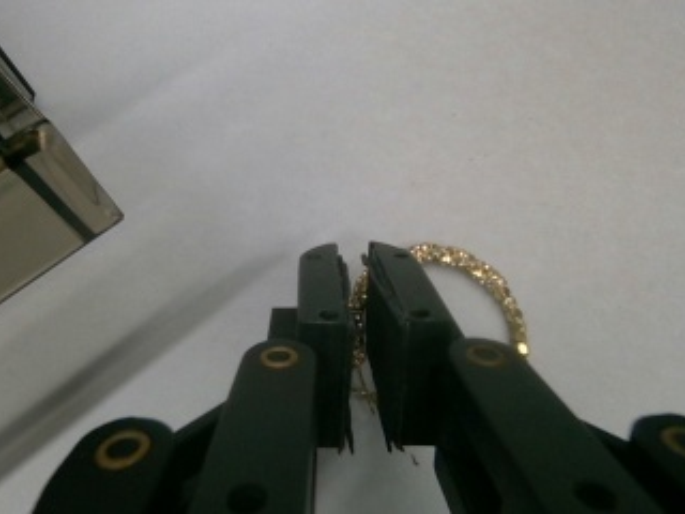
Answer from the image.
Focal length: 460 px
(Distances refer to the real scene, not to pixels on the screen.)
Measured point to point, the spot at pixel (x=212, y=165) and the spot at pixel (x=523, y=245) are 8.5 cm apart.
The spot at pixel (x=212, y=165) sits 12.4 cm from the camera.
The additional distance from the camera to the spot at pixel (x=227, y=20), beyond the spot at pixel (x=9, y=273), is 7.5 cm.
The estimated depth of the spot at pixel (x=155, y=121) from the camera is 12.7 cm.
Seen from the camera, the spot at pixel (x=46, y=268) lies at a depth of 7.5 cm.
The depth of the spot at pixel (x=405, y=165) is 13.0 cm.
